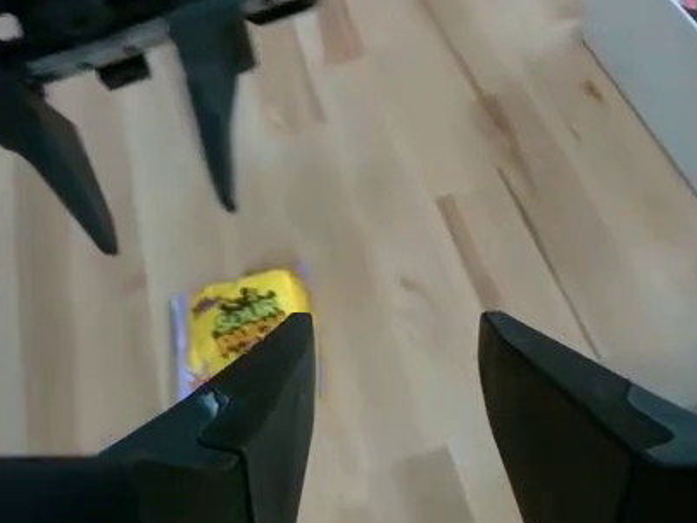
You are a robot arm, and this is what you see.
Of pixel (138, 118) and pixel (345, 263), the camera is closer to pixel (345, 263).
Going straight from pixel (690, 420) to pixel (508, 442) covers 3.3 centimetres.
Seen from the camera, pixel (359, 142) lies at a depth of 36.2 centimetres.
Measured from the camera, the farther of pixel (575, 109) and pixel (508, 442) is pixel (575, 109).
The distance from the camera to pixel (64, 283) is 33.5 centimetres.
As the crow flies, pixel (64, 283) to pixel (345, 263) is 16.8 centimetres.
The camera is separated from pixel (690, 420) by 6.7 centimetres.
